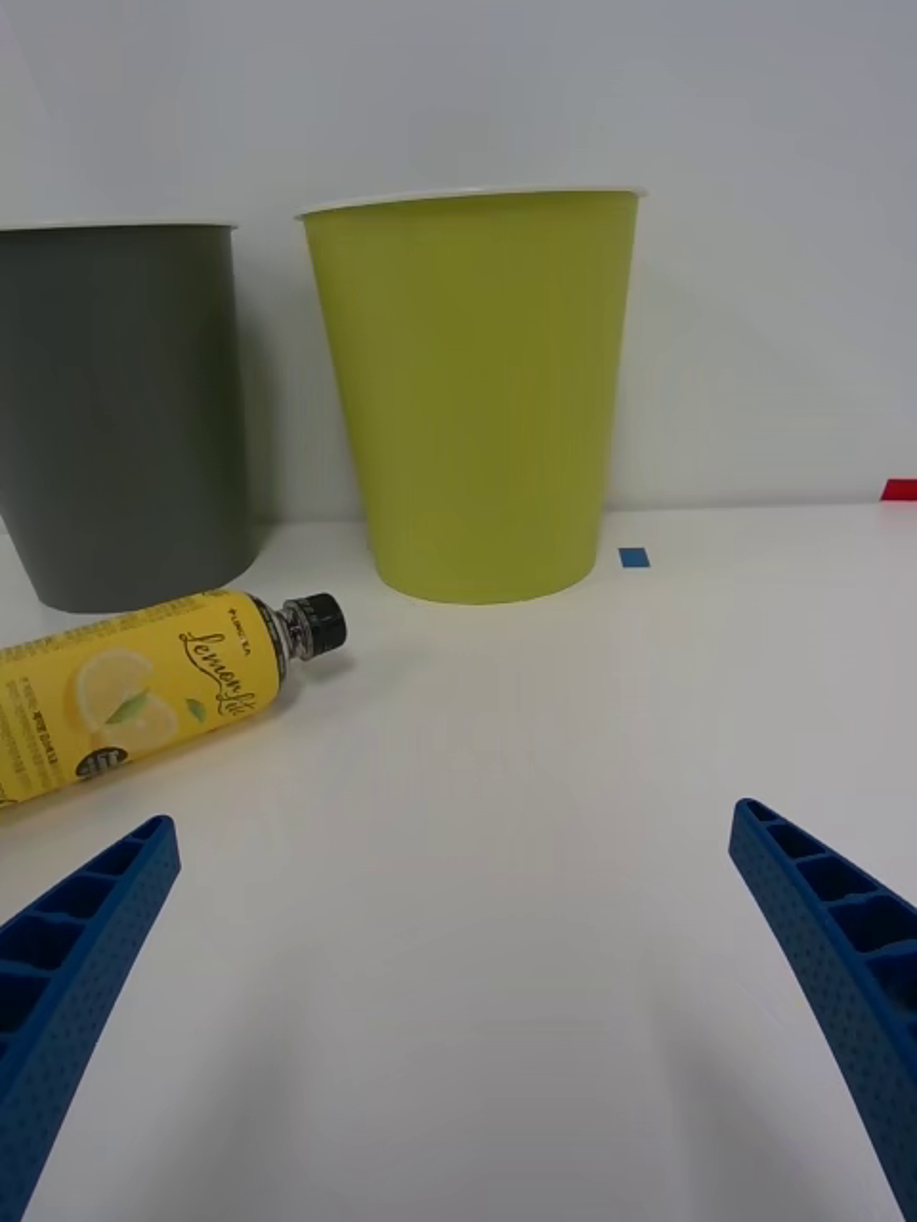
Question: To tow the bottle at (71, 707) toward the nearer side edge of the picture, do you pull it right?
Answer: no

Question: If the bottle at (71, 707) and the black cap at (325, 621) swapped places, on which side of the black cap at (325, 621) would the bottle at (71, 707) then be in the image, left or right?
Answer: right

